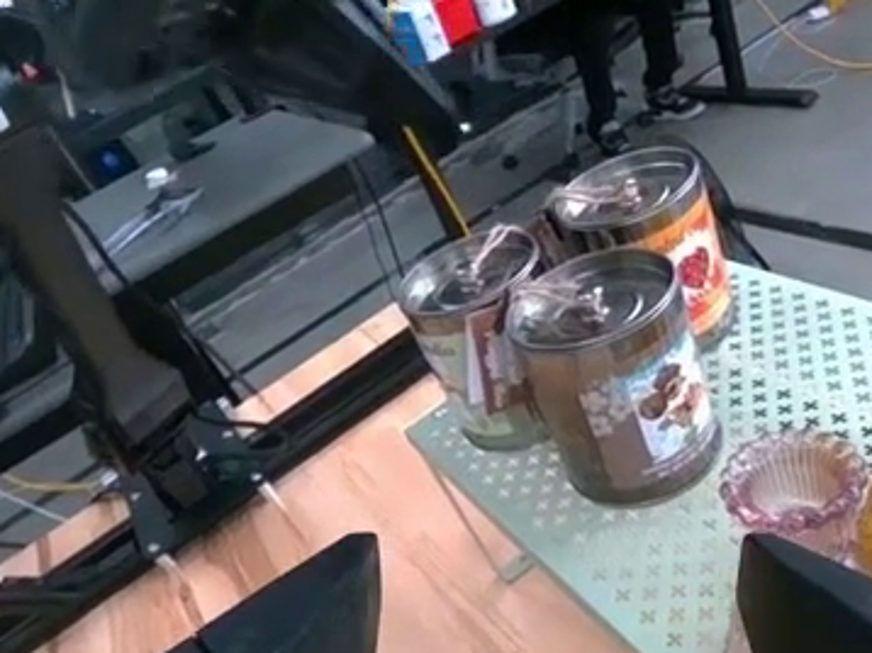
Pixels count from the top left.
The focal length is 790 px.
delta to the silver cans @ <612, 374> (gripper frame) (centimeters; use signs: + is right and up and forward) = (3.3, -3.5, 20.3)
